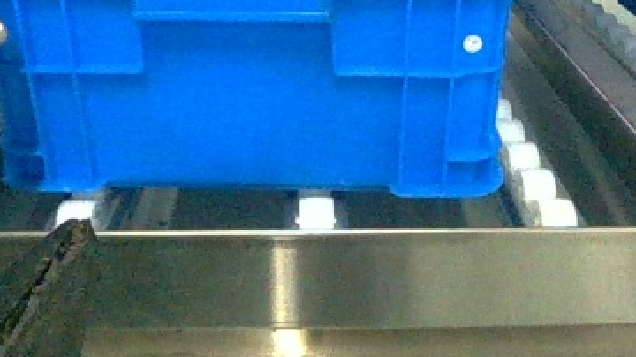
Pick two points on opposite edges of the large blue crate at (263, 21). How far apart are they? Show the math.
Physical span ≈ 28.0 cm
Endpoints: (4, 21), (507, 21)
Span in pixels = 507 − 4 = 503 px
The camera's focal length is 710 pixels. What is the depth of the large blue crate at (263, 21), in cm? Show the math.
Distance = focal length × physical span ÷ span in pixels = 710 × 28.0 ÷ 503 = 39.5 cm
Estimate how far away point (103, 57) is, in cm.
40.1
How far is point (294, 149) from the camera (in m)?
0.425
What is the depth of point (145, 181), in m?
0.438
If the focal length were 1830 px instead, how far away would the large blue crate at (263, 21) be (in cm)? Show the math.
Distance = focal length × physical span ÷ span in pixels = 1830 × 28.0 ÷ 503 = 101.9 cm
